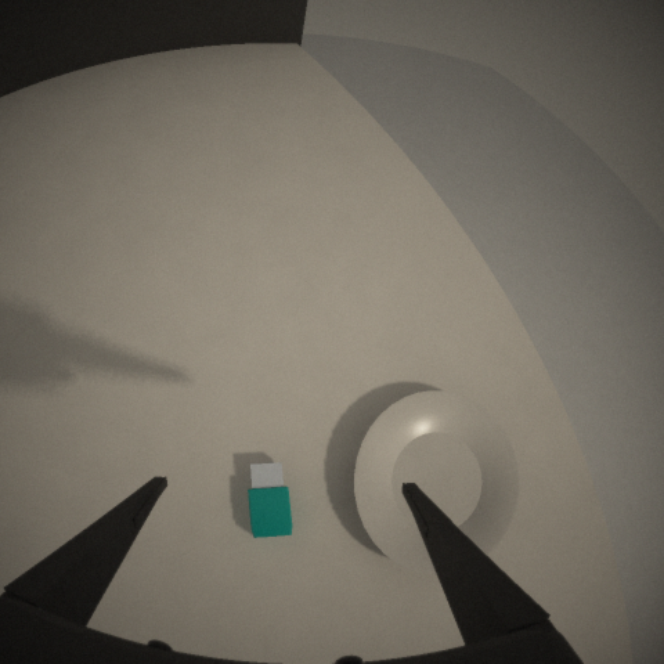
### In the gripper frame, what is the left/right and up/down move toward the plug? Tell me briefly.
Move 1.4 centimetres to the left and 4.9 centimetres down.

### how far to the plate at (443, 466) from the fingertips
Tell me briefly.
It's 15.9 centimetres.

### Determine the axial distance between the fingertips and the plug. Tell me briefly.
Around 6.7 centimetres forward.

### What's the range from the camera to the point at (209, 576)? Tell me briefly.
Looks like 19.1 centimetres.

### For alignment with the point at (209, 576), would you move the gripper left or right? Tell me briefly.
That's left.

